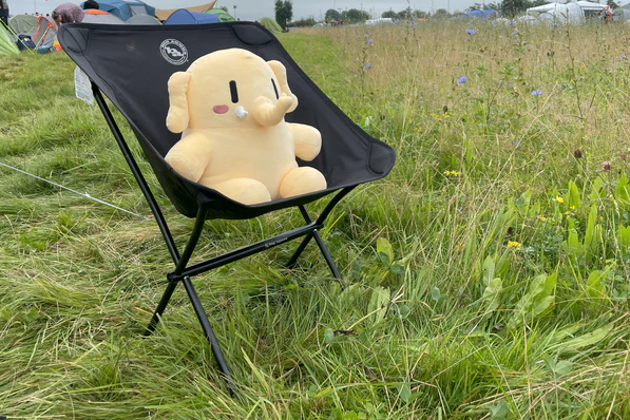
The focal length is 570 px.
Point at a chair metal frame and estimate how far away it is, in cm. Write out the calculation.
Position in the image: (220, 260)
Edges: (93, 95), (340, 279)
Span in the image = sqrt((340 - 93)**2 + (279 - 95)**2) = 308 px
Physical span ~ 55.7 cm
Depth = focal length * physical span / span in the image = 570 * 55.7 / 308 = 103.1 cm
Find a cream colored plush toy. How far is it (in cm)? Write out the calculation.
Position in the image: (240, 129)
Edges: (187, 70), (301, 194)
Span in the image = sqrt((301 - 187)**2 + (194 - 70)**2) = 168 px
Physical span ~ 31.7 cm
Depth = focal length * physical span / span in the image = 570 * 31.7 / 168 = 107.6 cm
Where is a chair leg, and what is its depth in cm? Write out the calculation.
Position in the image: (209, 335)
Edges: (185, 278), (235, 396)
Span in the image = sqrt((235 - 185)**2 + (396 - 278)**2) = 128 px
Physical span ~ 21.9 cm
Depth = focal length * physical span / span in the image = 570 * 21.9 / 128 = 97.5 cm
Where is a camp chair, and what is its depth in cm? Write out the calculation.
Position in the image: (148, 108)
Edges: (62, 25), (338, 272)
Span in the image = sqrt((338 - 62)**2 + (272 - 25)**2) = 370 px
Physical span ~ 79.0 cm
Depth = focal length * physical span / span in the image = 570 * 79.0 / 370 = 121.7 cm
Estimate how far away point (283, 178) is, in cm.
111.3
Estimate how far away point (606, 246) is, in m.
1.187
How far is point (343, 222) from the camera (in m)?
1.472
